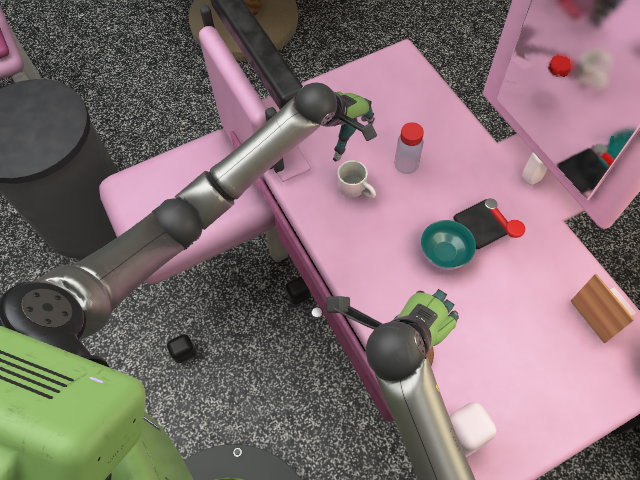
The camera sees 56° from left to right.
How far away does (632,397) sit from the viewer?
3.924ft

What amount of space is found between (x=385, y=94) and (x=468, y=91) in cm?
111.6

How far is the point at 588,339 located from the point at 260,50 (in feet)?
3.059

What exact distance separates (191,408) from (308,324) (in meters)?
0.476

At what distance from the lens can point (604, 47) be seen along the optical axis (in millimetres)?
1025

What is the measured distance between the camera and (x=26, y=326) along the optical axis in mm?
722

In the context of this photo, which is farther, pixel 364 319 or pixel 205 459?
pixel 205 459

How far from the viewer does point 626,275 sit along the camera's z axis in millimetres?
2145

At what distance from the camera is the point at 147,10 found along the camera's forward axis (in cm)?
283.8

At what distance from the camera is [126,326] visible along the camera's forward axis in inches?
82.50

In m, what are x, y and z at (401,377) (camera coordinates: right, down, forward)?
(0.099, 0.167, 0.729)

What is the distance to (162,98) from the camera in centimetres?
258.1

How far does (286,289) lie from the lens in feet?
6.782

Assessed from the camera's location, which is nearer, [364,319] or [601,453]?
[364,319]

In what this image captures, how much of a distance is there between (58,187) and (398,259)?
111.9 cm

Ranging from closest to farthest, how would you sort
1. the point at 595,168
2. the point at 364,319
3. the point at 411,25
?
the point at 364,319 < the point at 595,168 < the point at 411,25

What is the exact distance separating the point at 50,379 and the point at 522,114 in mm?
1140

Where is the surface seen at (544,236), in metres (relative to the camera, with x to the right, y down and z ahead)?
(0.514, -0.008, 1.370)

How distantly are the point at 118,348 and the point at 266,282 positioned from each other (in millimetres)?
555

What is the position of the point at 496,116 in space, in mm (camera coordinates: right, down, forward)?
(736, -515, 2495)

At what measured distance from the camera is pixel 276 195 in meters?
1.447

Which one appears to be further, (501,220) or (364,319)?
(501,220)

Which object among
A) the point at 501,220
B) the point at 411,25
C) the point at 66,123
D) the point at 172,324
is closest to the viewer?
the point at 501,220
